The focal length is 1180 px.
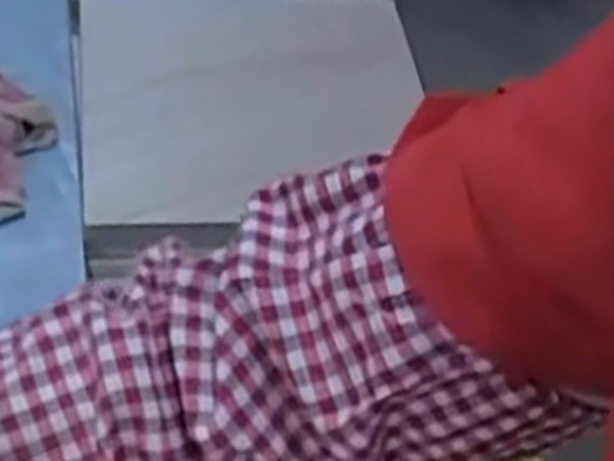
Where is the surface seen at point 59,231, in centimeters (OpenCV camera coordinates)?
(-12.0, 0.1, 56.3)

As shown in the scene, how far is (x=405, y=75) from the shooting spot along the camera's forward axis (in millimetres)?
672

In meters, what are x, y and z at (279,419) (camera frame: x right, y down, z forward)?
(-0.009, 0.058, 0.360)

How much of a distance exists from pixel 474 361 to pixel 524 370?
0.013m

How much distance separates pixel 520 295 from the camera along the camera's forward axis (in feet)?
0.968

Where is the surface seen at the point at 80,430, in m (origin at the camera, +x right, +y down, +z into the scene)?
(-0.070, 0.061, 0.356)

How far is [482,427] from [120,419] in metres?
0.106

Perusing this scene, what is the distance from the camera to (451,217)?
31.2cm

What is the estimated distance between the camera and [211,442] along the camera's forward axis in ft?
1.134

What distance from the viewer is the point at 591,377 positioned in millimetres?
315

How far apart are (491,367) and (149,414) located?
4.08 inches

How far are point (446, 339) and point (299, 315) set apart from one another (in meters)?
0.052

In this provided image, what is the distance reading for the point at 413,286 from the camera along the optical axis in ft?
1.040

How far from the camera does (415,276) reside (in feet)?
1.037

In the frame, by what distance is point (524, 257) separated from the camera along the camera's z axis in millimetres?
293

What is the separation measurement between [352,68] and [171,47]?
10.4 centimetres

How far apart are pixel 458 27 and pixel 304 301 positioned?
1760 millimetres

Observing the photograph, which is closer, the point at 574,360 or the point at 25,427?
the point at 574,360

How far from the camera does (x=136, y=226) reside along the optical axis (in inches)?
22.21
